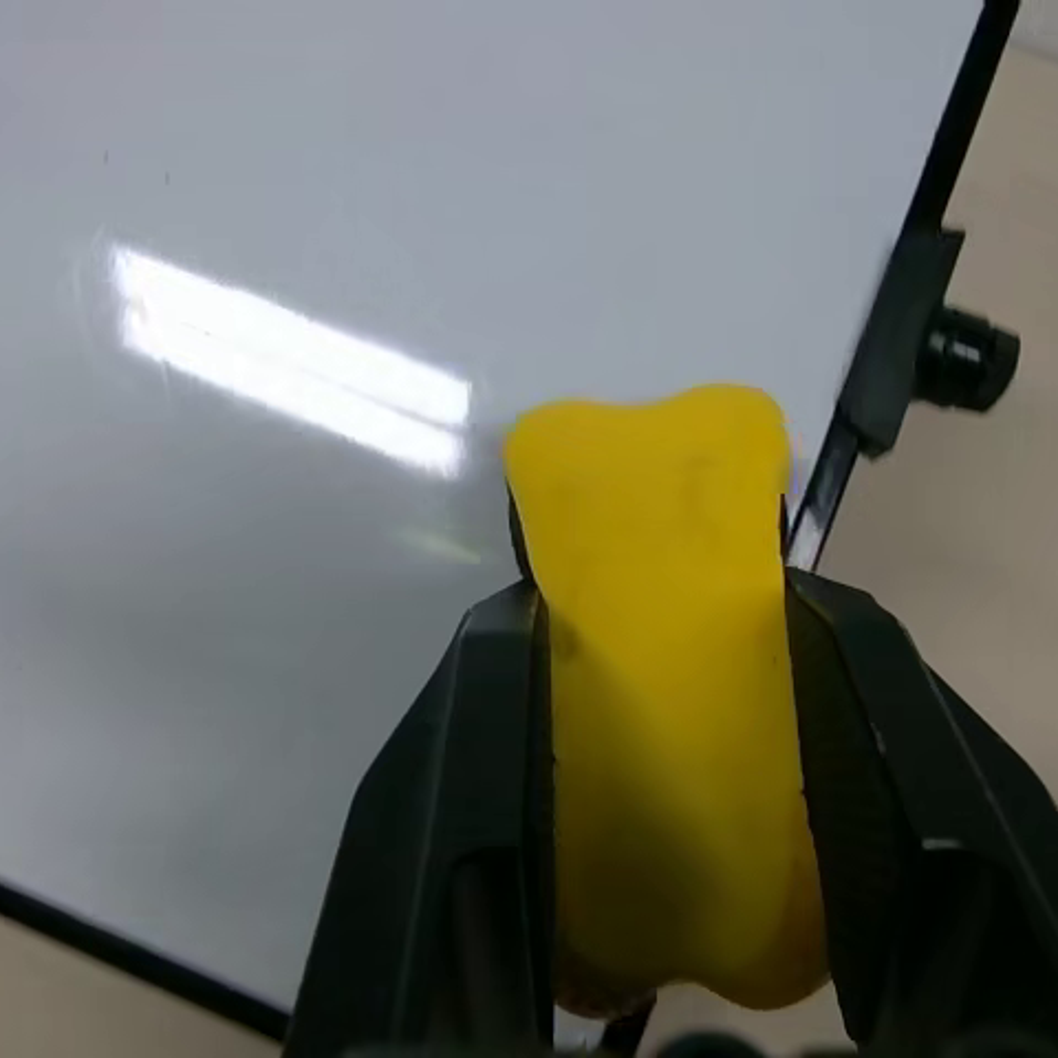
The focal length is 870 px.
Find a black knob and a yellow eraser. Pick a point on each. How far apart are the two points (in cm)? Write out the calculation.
Black knob: at (968, 349), depth ≈ 12.1 cm
Yellow eraser: at (668, 662), depth ≈ 9.1 cm
Offset across the image ≈ 6.0 cm
Depth offset = 12.1 - 9.1 = 3.0 cm
Straight-line distance = sqrt(offset across the image^2 + depth offset^2) = sqrt(6.0^2 + 3.0^2) = 6.7 cm
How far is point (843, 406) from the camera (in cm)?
12.2
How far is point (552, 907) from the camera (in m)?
0.068
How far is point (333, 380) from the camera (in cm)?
12.4
